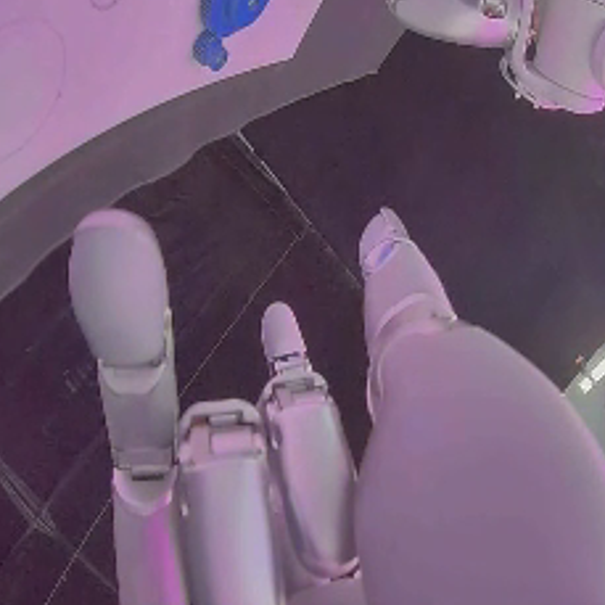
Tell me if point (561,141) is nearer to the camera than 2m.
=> yes
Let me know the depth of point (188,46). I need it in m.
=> 0.246m
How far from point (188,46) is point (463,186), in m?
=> 0.928m
